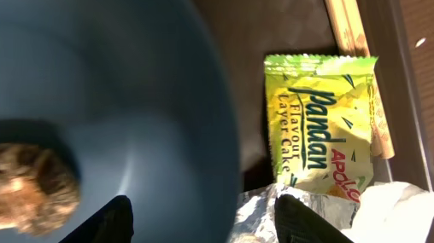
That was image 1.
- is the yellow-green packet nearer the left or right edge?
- right
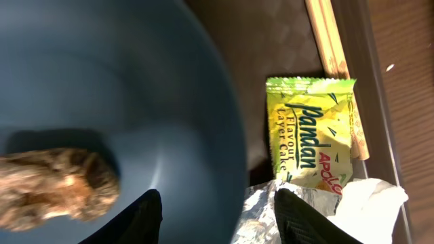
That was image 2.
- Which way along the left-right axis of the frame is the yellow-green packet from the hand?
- right
